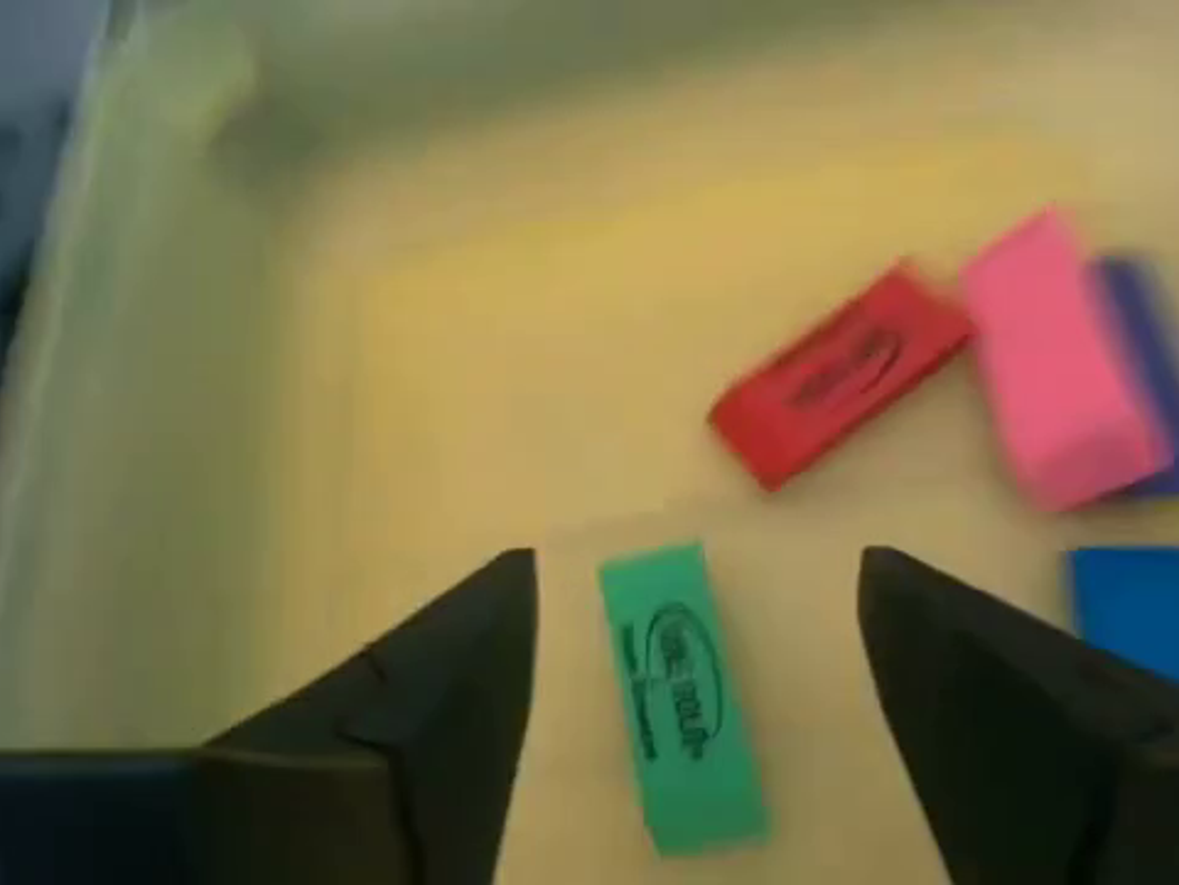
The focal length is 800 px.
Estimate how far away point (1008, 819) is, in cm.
7.3
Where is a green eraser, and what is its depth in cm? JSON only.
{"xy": [681, 696], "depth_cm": 13.4}
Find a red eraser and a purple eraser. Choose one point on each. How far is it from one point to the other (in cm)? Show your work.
Red eraser: at (843, 377), depth ≈ 15.0 cm
Purple eraser: at (1158, 372), depth ≈ 13.7 cm
Offset across the image ≈ 5.2 cm
Depth offset = 15.0 − 13.7 = 1.3 cm
Total distance = √(offset across the image² + depth offset²) = √(5.2² + 1.3²) = 5.4 cm
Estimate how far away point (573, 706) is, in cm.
14.1
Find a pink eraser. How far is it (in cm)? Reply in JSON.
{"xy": [1047, 362], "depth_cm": 13.7}
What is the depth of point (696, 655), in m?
0.135
